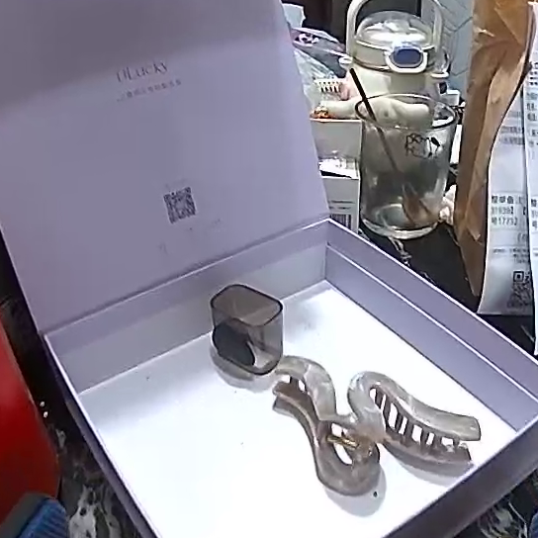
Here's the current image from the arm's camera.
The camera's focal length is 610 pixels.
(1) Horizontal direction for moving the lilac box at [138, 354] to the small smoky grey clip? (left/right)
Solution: right
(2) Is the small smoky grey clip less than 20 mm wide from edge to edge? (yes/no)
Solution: no
